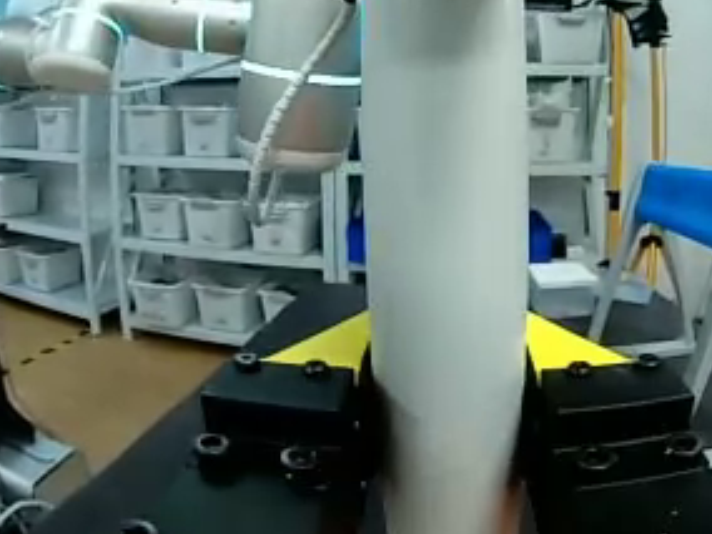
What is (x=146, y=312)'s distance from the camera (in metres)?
2.583

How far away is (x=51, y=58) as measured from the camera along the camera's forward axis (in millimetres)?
658

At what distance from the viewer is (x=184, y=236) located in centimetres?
256.2

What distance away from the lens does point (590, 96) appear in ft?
7.462

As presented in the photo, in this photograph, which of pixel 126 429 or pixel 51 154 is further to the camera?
pixel 51 154

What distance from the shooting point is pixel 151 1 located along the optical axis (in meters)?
0.668

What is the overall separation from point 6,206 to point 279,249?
1928 millimetres

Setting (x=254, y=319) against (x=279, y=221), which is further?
(x=254, y=319)

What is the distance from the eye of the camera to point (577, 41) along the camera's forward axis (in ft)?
6.217

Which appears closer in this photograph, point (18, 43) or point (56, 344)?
point (18, 43)

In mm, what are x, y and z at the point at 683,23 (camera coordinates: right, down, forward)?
(1730, -1222, 2189)

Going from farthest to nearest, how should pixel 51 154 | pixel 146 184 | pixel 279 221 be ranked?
pixel 146 184 → pixel 51 154 → pixel 279 221

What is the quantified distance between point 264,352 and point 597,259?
1820 mm

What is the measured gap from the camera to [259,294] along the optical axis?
250.7 centimetres

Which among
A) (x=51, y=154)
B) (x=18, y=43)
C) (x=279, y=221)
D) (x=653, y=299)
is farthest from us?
(x=51, y=154)

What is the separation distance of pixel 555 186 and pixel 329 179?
1158 mm

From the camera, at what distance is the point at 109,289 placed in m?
2.893

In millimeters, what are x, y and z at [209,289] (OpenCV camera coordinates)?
(-712, 135, 2524)

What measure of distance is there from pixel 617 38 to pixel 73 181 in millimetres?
3266

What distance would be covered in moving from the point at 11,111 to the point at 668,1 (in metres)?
3.872

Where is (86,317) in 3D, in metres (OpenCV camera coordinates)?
(-1.528, 0.371, 2.741)

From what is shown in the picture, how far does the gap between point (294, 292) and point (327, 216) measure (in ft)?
1.614

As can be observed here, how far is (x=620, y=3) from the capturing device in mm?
1682
